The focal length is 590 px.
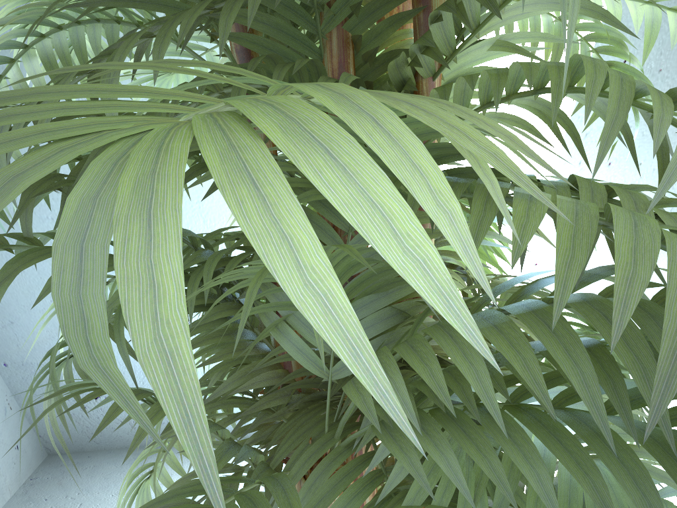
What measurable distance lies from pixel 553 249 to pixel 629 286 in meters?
1.81

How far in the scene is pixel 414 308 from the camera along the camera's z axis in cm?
44

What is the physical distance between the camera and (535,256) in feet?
6.35

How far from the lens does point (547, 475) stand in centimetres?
29

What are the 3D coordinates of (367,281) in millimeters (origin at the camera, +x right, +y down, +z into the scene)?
(21, 20, 419)

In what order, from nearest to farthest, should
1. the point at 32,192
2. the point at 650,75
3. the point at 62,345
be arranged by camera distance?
the point at 32,192 < the point at 62,345 < the point at 650,75

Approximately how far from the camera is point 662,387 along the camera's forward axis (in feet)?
0.65

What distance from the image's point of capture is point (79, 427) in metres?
2.29

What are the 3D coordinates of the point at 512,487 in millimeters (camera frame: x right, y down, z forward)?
(110, 148, 372)

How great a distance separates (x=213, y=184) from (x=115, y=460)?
7.03 ft

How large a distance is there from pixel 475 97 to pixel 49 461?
2395mm

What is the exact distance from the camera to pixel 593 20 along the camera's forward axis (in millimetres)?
655

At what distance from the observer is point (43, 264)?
5.63 ft

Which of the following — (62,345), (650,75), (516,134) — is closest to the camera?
(62,345)

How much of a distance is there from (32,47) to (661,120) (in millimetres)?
554

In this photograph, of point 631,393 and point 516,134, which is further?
point 516,134

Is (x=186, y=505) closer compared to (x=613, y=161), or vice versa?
(x=186, y=505)

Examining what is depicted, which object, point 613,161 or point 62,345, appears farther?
point 613,161

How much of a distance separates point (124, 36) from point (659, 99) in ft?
1.19

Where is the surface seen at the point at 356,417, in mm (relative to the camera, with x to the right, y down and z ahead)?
(15, 139, 497)

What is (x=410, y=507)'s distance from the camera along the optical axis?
0.36 m

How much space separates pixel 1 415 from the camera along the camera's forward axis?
6.62 ft

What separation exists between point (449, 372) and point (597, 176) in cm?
158
